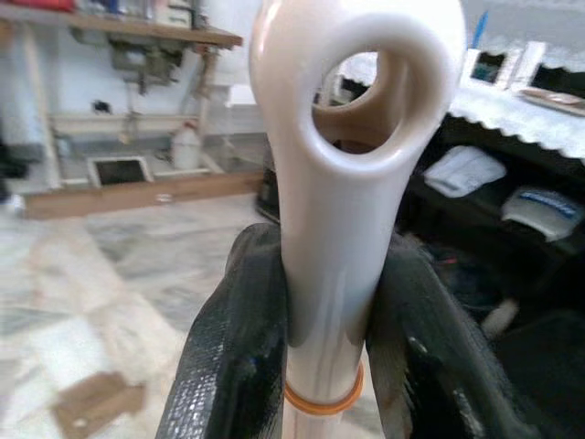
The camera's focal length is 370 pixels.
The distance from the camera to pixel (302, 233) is 6.6 cm.
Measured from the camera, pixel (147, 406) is 87.5 cm away.
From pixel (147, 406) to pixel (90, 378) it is 16.2 cm.
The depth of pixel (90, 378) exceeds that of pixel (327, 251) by 83.9 cm.
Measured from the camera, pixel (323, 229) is 6.3 cm away.
